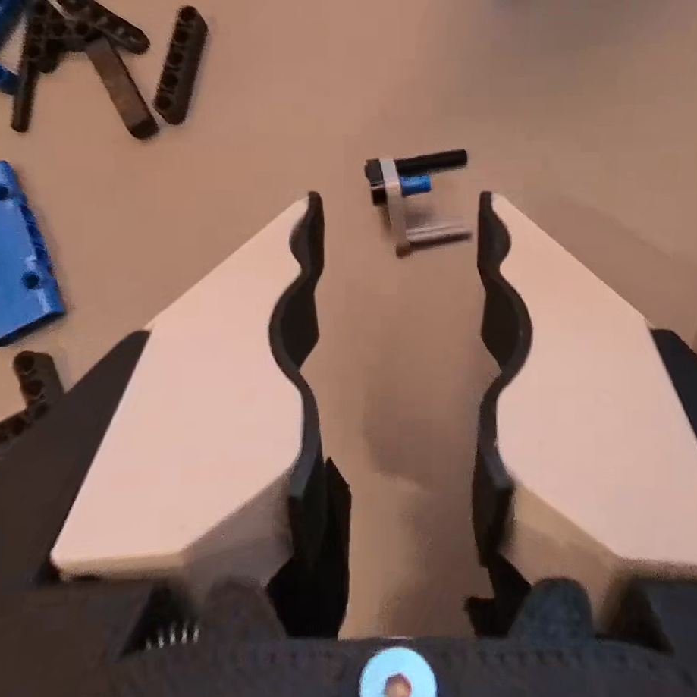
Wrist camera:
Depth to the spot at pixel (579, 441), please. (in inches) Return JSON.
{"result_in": 3.0}
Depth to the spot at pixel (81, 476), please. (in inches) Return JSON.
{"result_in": 3.0}
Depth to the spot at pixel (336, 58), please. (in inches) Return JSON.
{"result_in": 7.5}
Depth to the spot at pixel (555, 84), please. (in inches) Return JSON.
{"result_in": 7.0}
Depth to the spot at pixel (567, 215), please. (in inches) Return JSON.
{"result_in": 6.8}
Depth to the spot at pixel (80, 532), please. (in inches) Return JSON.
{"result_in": 2.8}
